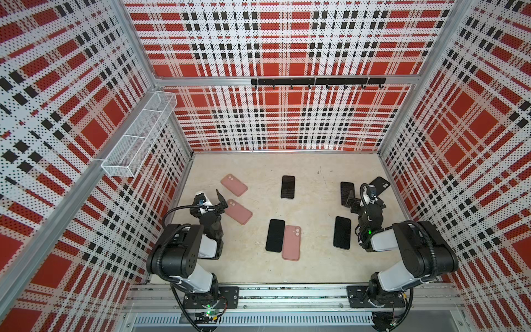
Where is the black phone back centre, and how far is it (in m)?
(288, 184), 1.077 m
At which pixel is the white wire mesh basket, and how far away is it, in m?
(130, 153), 0.711 m
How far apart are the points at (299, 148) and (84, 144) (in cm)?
97.9
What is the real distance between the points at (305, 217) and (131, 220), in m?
0.72
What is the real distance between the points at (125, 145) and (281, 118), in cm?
71.1
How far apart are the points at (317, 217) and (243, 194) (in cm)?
38.6
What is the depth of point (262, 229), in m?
0.93
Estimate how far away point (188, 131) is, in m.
1.15
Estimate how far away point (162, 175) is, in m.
1.00
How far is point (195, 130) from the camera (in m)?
1.16
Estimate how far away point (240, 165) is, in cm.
117.9
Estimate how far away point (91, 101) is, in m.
0.62
